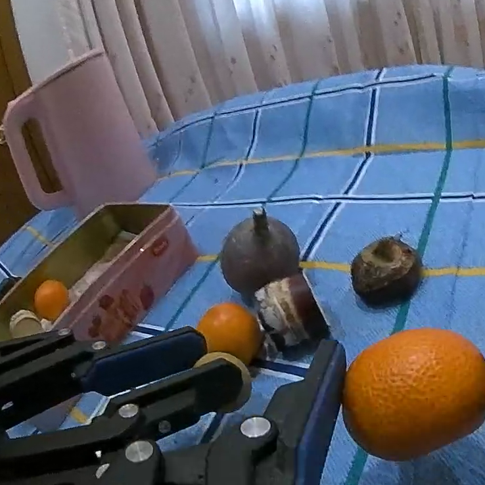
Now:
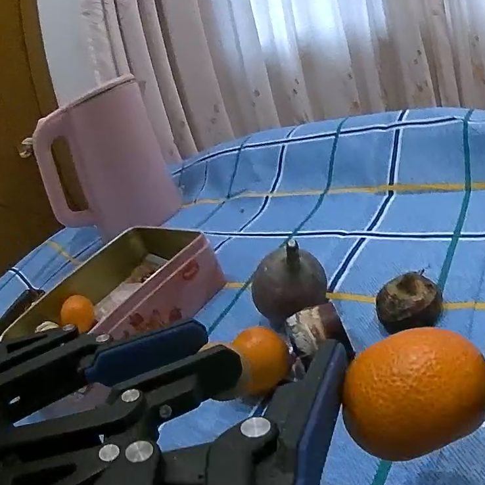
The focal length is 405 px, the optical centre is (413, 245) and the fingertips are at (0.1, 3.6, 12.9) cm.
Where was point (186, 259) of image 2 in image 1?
[156, 233]
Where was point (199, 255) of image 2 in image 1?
[169, 229]
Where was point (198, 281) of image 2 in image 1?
[168, 257]
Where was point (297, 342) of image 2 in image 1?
[266, 318]
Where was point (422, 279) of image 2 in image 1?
[400, 244]
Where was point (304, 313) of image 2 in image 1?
[273, 286]
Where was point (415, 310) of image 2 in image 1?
[392, 278]
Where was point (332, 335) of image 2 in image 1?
[305, 311]
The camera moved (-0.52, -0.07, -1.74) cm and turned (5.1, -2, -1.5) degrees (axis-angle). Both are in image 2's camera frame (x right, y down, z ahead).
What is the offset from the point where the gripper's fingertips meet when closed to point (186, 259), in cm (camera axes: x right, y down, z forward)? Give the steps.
Match in image 1: (156, 233)
Lens distortion: too large to triangulate
Estimated depth ≈ 27.6 cm
Right of the camera ≈ -17.5 cm
Down from the camera ≈ 1.0 cm
Offset = (right, down, depth) − fingertips = (-17.5, 1.0, 27.6) − (0.1, 3.6, 12.9) = (-17.6, -2.6, 14.7) cm
Between the fingers? no
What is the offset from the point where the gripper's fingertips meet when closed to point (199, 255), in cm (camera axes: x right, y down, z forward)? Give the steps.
Match in image 1: (169, 229)
Lens distortion: too large to triangulate
Estimated depth ≈ 28.6 cm
Right of the camera ≈ -16.9 cm
Down from the camera ≈ 0.7 cm
Offset = (right, down, depth) − fingertips = (-16.9, 0.7, 28.6) − (0.1, 3.6, 12.9) = (-17.0, -2.9, 15.7) cm
Between the fingers? no
